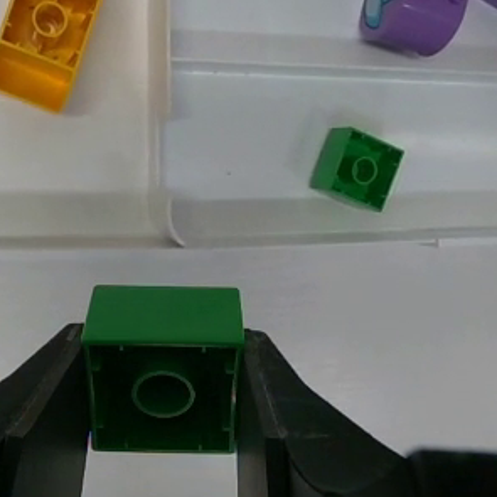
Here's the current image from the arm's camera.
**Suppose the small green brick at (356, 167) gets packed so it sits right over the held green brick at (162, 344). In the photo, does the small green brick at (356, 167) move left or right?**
left

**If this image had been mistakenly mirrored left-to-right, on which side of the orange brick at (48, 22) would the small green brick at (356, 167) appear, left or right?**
left

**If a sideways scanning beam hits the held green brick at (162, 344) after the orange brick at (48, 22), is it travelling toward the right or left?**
right

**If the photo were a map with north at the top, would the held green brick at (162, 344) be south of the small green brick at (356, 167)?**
yes

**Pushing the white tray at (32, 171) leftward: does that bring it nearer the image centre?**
no

